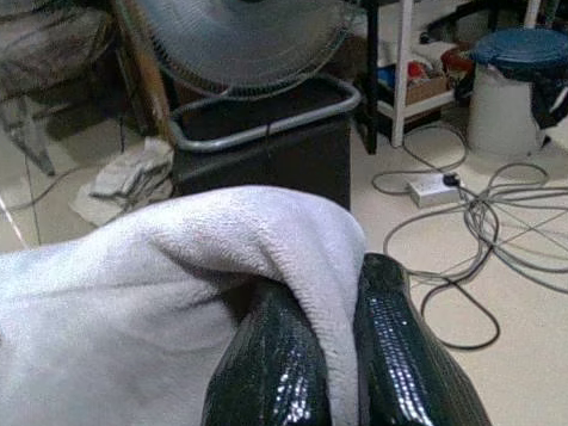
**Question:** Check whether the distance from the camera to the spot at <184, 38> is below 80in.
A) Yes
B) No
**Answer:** A

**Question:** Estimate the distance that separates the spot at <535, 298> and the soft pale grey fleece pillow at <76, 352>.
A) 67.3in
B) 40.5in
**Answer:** B

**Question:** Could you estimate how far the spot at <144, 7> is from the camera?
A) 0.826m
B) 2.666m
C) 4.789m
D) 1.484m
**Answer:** A

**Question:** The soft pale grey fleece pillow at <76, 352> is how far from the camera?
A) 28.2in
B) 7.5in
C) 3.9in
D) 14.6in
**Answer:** C

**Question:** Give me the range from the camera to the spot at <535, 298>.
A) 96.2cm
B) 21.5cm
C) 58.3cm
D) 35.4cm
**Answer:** A

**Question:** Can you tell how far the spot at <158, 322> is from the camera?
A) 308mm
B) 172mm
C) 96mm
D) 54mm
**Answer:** C

